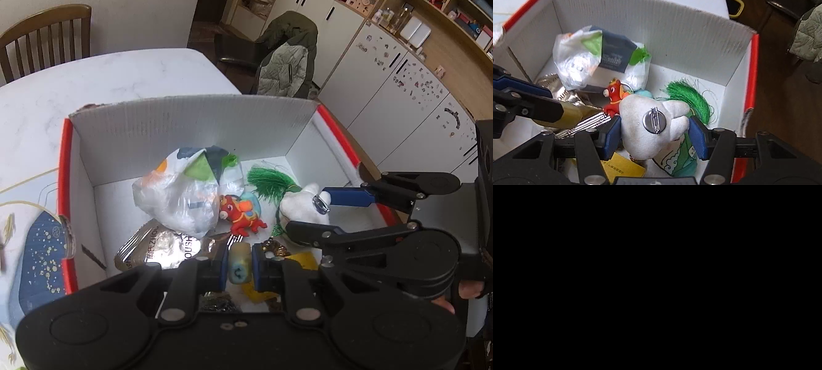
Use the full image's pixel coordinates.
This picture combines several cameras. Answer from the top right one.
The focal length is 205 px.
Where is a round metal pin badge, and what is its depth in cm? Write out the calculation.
Pixel: (653, 122)
Edge pixels: (646, 112), (663, 130)
Apparent size = √((663 − 646)² + (130 − 112)²) = 25 px
Real size ≈ 1.7 cm
Depth = focal length × real size / apparent size = 205 × 1.7 / 25 = 13.9 cm
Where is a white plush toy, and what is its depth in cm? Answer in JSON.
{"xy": [641, 141], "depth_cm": 13.2}
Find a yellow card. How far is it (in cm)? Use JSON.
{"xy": [621, 169], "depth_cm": 17.4}
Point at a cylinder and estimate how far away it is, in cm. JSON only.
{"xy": [572, 115], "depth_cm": 17.2}
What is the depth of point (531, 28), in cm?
23.7
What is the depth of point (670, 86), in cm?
27.4
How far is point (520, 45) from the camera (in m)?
0.23
